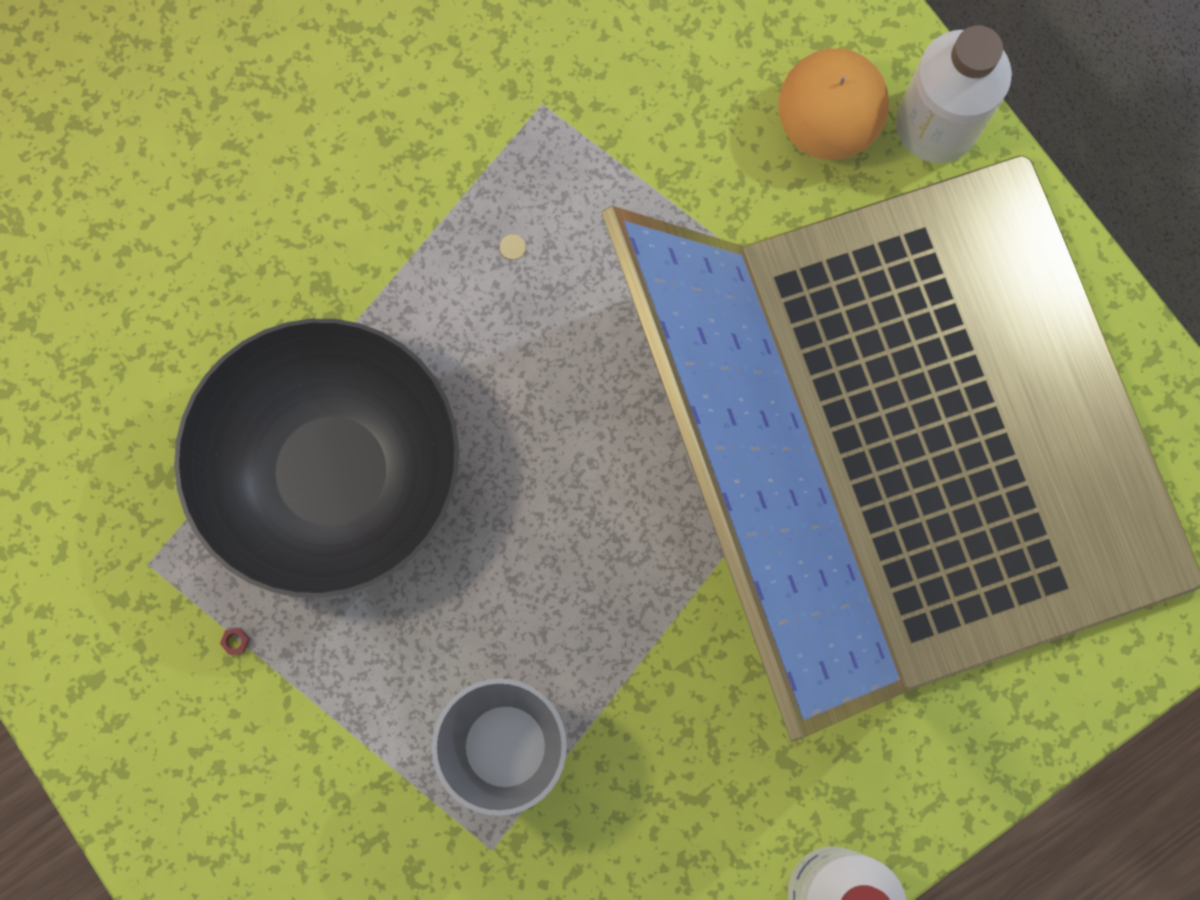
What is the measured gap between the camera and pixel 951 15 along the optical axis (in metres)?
1.453

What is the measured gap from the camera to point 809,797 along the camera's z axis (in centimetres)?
103.4

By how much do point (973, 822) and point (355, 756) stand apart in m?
0.404

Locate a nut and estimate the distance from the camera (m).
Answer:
(226, 641), 1.045 m

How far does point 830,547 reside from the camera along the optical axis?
39.80 inches

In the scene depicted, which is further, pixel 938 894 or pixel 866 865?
pixel 938 894

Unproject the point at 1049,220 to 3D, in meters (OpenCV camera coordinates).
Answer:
(0.310, -0.158, 1.095)

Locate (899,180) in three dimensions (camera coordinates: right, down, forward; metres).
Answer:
(0.210, -0.189, 1.113)

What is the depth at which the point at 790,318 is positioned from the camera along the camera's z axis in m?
1.080

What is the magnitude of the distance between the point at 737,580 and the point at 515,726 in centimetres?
23.2

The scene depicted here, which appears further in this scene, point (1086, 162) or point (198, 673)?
point (1086, 162)

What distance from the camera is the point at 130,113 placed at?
1119mm

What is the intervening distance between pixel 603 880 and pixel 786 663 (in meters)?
0.237

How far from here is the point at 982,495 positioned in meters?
1.058

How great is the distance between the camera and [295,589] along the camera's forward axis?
3.294 feet

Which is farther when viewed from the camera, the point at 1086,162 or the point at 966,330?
the point at 1086,162

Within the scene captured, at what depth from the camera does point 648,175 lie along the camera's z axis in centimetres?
111.3

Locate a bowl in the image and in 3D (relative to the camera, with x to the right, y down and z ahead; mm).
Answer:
(316, 457), at (-191, 5, 1070)

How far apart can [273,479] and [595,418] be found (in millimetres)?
220
